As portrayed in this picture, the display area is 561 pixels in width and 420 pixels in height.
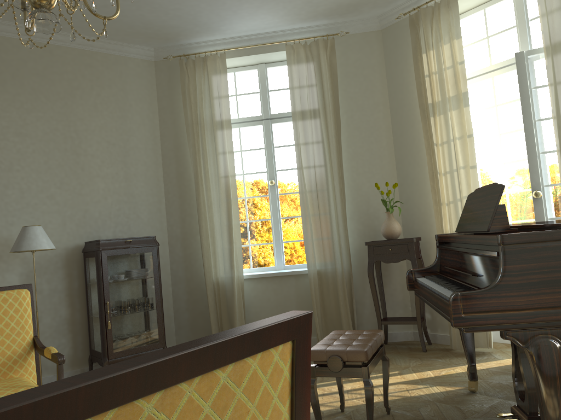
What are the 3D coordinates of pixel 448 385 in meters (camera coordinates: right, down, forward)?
(1.28, 1.34, 3.71)

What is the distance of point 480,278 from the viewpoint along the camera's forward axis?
2578 mm

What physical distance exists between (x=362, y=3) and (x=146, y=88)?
2.63 m

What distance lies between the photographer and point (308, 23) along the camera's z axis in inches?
214

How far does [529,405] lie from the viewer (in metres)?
2.76

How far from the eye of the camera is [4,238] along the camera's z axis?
15.3 ft

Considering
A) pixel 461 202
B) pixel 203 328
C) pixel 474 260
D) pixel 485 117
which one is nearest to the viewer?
pixel 474 260

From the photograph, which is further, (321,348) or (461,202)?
(461,202)

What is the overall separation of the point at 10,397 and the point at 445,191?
4.61m

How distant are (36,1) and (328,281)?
4098 millimetres

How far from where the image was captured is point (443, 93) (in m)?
4.71

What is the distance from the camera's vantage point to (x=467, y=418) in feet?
10.0

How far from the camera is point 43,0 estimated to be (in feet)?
6.19

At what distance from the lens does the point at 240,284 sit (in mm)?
5400

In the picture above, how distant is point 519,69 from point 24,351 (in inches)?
175

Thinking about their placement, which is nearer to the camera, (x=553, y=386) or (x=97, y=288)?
(x=553, y=386)

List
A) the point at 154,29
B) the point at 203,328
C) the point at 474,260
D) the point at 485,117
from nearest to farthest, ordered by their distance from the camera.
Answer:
the point at 474,260 → the point at 485,117 → the point at 154,29 → the point at 203,328

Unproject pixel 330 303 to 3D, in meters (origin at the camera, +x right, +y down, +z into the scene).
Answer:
(0.55, 1.02, 5.28)

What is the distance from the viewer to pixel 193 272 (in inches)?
222

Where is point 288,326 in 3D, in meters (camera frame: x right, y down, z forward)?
(0.01, 0.20, 0.84)

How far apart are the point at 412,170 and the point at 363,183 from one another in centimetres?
55

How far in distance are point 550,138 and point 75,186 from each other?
460 cm

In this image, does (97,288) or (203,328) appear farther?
(203,328)
